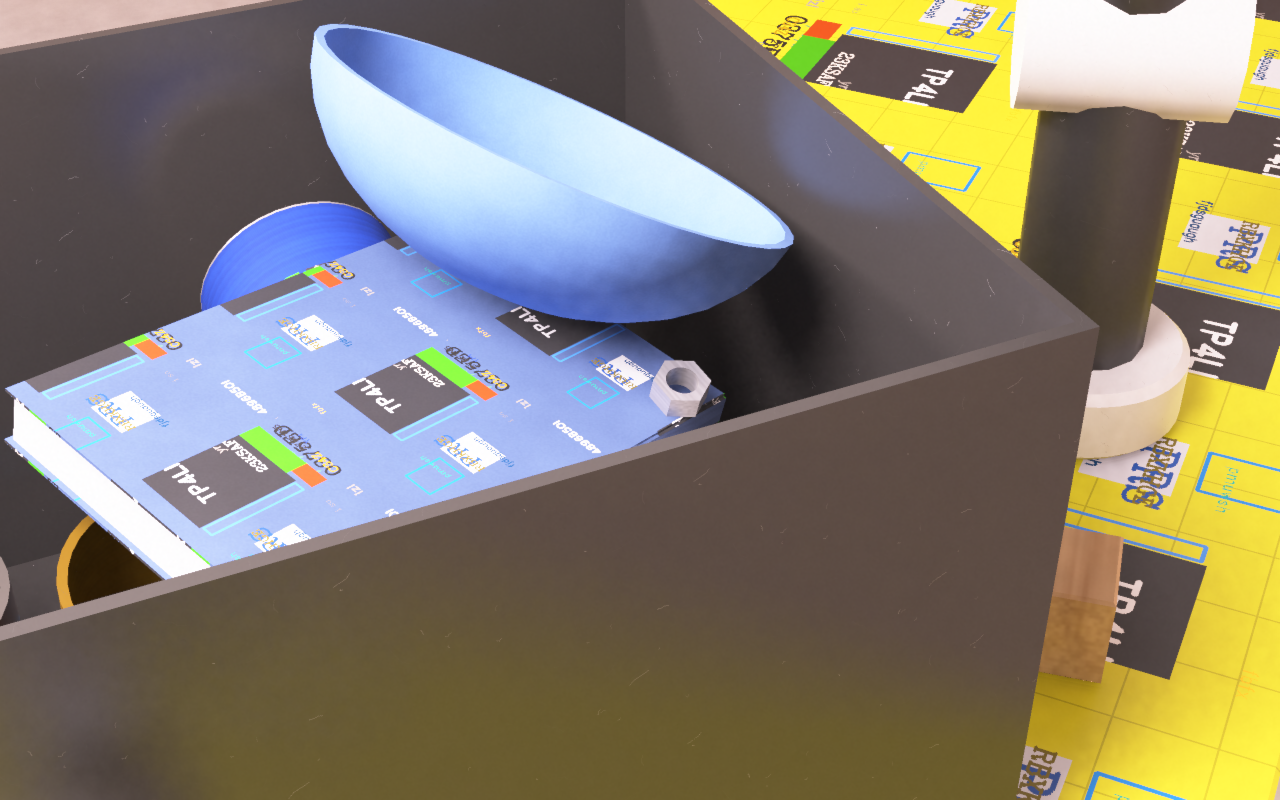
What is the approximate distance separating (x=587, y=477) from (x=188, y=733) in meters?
0.11

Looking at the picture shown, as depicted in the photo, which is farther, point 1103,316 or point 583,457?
point 1103,316

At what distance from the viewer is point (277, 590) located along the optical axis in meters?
0.42

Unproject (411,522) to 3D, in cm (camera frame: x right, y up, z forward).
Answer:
(-5.3, -2.9, 43.1)

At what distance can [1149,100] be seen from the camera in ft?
2.36

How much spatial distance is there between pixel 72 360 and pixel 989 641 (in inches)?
14.44

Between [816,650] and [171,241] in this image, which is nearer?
[816,650]

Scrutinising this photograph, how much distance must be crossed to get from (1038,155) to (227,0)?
2.57 meters

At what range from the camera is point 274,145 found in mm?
695

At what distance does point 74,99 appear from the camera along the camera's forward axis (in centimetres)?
65.2

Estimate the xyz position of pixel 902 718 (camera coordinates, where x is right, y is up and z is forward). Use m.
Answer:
(0.079, -0.096, 0.556)

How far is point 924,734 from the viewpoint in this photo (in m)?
0.57

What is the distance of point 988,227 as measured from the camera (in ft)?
3.18

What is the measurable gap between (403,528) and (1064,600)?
0.33m

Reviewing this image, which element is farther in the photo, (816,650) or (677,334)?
(677,334)

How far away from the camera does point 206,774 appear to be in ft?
1.46

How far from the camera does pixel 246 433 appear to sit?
1.734 ft

